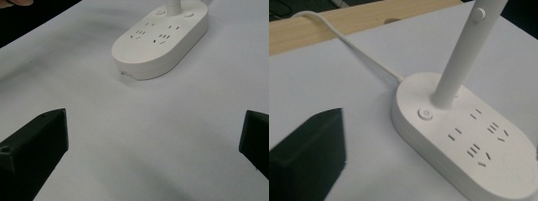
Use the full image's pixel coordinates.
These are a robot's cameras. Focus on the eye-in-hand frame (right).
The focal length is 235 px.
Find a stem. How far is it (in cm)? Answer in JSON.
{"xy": [464, 45], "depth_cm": 20.1}
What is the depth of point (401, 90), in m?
0.261
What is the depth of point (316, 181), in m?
0.070
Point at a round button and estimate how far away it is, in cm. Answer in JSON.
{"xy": [426, 115], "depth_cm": 24.3}
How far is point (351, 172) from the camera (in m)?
0.217
